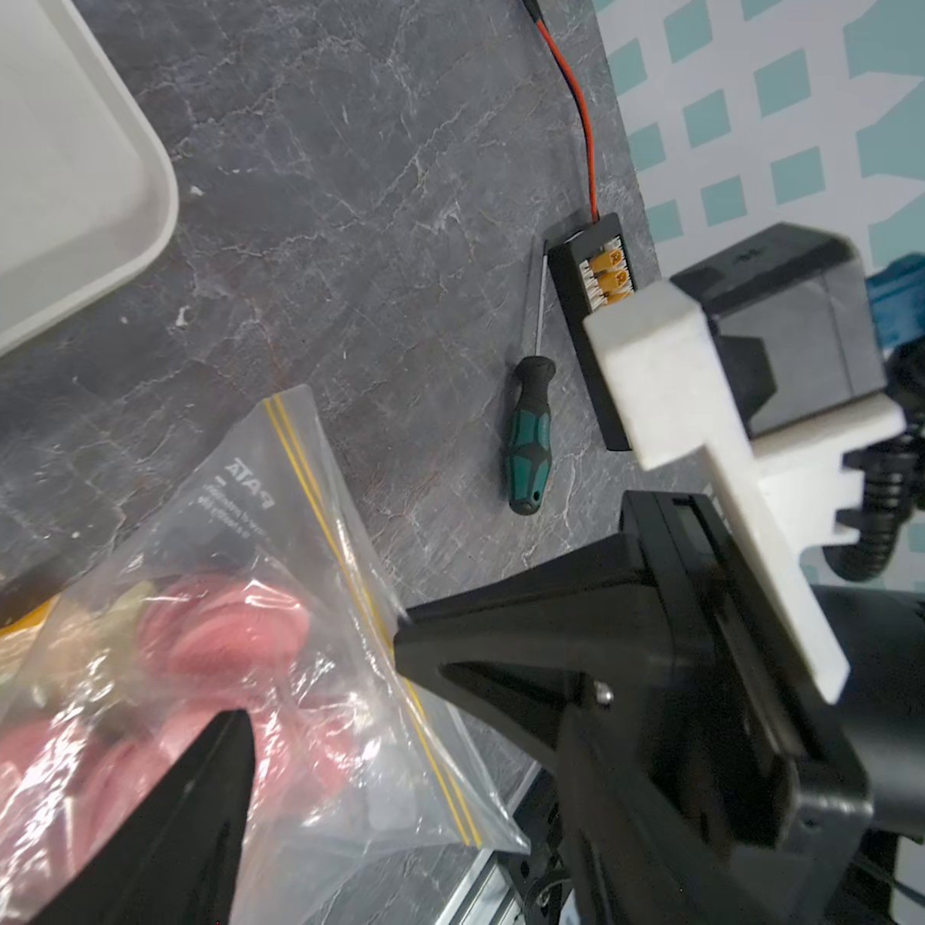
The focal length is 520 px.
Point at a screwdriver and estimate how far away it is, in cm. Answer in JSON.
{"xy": [528, 448], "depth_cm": 29.1}
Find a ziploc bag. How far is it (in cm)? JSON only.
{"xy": [240, 605], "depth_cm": 17.7}
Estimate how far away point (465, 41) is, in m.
0.292
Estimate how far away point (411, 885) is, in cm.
26.1
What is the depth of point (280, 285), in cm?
22.1
